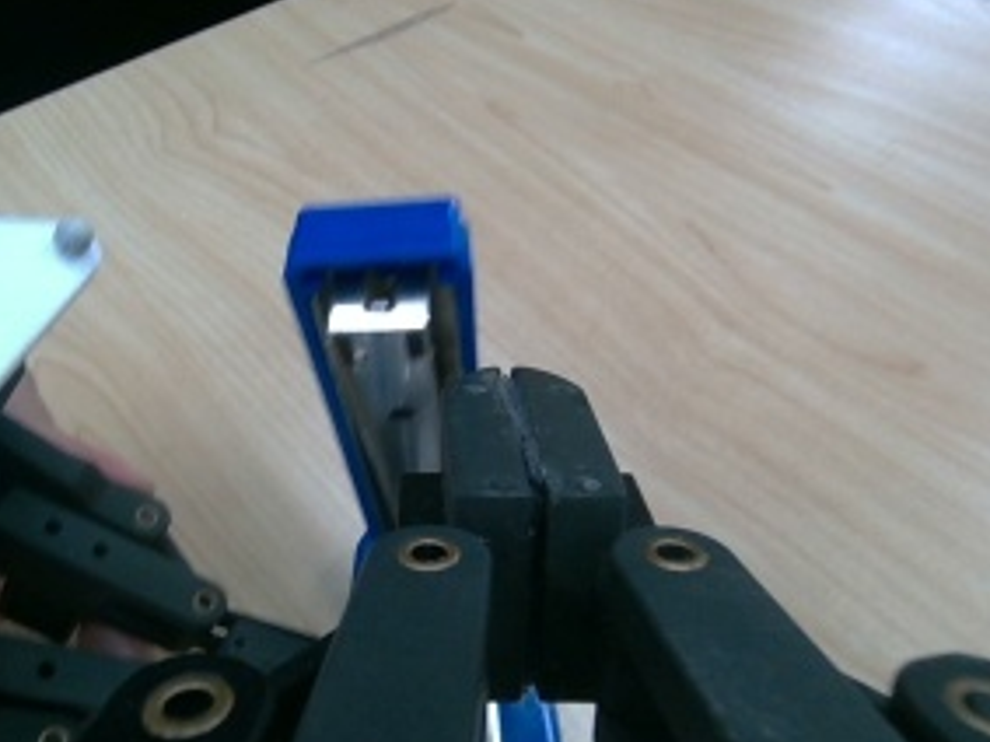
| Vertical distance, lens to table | 20.3 centimetres |
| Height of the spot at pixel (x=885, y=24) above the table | 0.0 centimetres |
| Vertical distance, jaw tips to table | 10.9 centimetres |
